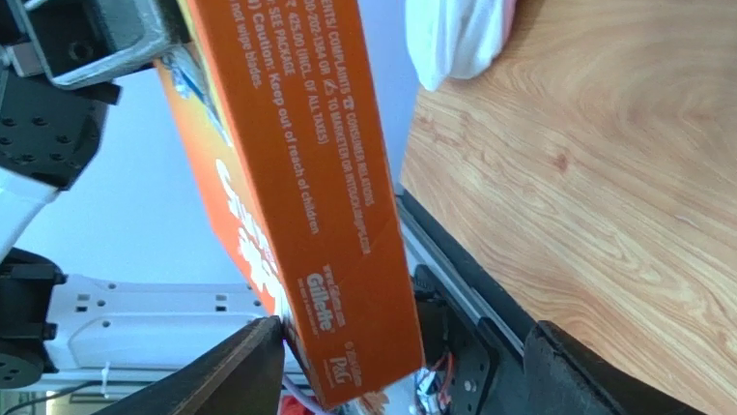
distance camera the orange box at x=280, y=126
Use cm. 10.5
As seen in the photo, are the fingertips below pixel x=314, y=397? no
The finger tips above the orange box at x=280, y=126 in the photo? no
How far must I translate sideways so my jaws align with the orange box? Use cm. left by 2.0
